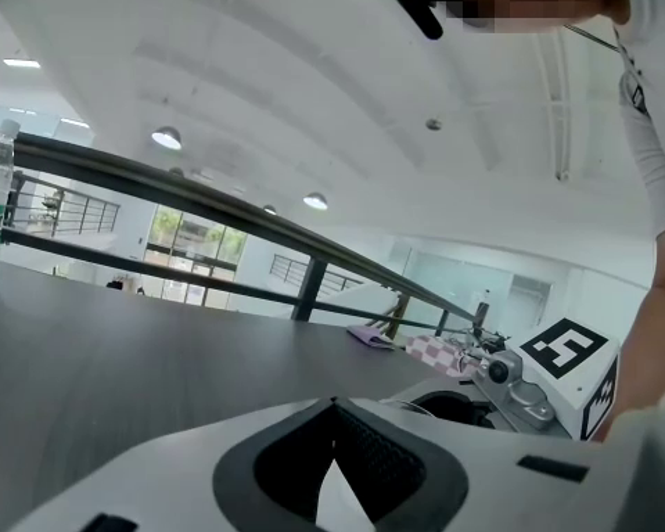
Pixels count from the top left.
Please report the distance between the lens and the spot at (x=431, y=214). A rough figure will do. Answer: It's about 13 feet away.
Please report the distance between the lens and the spot at (x=172, y=234). A rough figure will do. Answer: It's about 21 feet away.
Please report the distance between the lens and the spot at (x=223, y=179). A rough figure will do. Answer: It's about 20 feet away.
Please report the distance between the lens and the spot at (x=189, y=223). A rough figure will do. Answer: It's about 21 feet away.
Please report the distance between the lens and the spot at (x=426, y=139). A rough figure will do. Answer: It's about 11 feet away.
Please report the distance between the lens and the spot at (x=347, y=100). A rough figure will do. Answer: It's about 11 feet away.
please estimate depth for the spot at (x=236, y=367)
A rough figure will do. Answer: Its depth is about 1 foot.
need distance the spot at (x=172, y=234) to the spot at (x=223, y=179)
A rough figure will do. Answer: The distance is about 9 feet.
